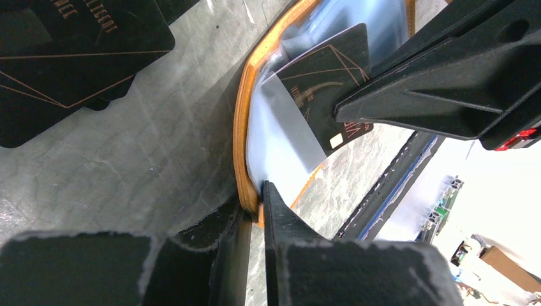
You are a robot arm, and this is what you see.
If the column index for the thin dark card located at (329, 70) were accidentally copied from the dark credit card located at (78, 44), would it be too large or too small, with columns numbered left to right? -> Too small.
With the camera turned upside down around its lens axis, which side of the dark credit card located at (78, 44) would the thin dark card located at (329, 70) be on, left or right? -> Left.
